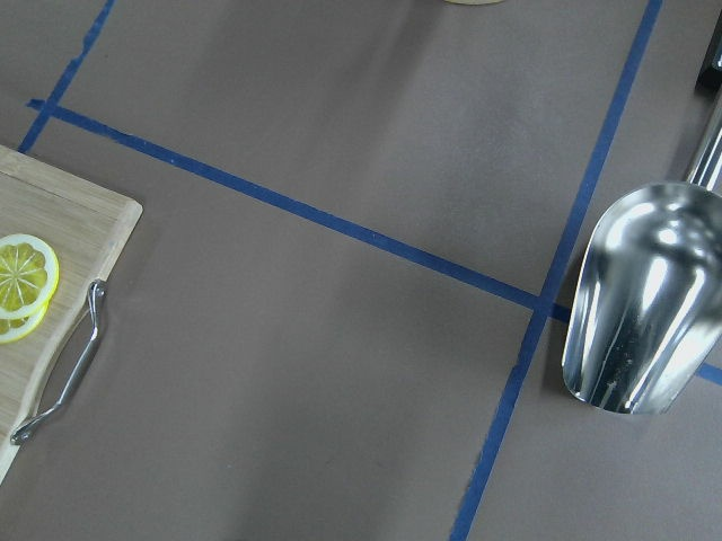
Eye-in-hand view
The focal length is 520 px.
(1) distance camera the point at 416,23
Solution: Roughly 40.5 centimeters.
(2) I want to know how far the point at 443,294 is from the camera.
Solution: 35.8 centimeters from the camera.
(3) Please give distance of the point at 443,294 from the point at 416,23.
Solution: ~21.4 centimeters
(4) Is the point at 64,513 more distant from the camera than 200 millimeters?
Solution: Yes.
